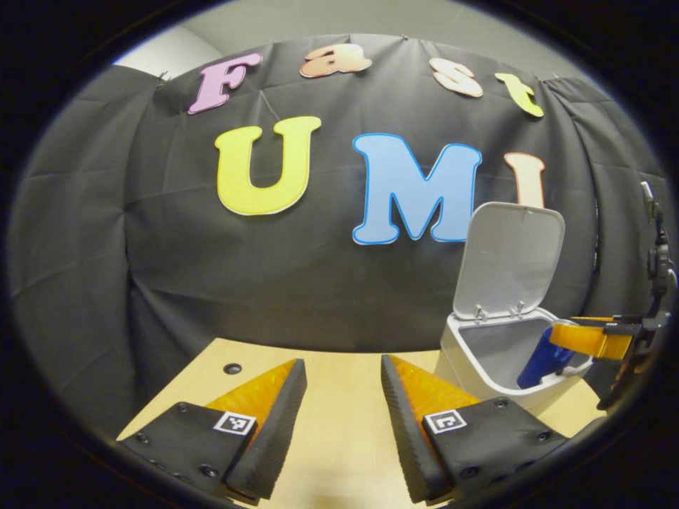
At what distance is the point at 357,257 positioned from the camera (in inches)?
22.93

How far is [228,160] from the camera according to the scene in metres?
0.545

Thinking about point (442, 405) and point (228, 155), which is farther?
point (228, 155)

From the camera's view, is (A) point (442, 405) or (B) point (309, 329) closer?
(A) point (442, 405)

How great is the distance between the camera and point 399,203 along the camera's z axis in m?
0.523

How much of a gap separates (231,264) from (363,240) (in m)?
0.382

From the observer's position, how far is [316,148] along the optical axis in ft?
1.760

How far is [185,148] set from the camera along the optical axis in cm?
54.6

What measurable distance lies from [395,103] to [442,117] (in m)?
0.134

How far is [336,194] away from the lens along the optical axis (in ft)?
1.823

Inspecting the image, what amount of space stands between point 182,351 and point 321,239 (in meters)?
0.790

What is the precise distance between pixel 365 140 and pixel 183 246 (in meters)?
0.643

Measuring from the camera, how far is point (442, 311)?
0.551m

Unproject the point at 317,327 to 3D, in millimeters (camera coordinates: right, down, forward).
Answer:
(-63, 241, 625)

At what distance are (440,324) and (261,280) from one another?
1.720ft

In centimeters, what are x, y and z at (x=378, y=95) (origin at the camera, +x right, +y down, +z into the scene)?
(10.3, -50.1, 47.4)

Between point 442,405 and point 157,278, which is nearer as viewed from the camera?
point 442,405

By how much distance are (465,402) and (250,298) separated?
0.636 metres

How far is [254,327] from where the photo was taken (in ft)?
2.096

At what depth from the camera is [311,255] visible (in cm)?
58.9

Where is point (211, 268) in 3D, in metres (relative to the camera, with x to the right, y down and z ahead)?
(-0.388, 0.046, 0.608)
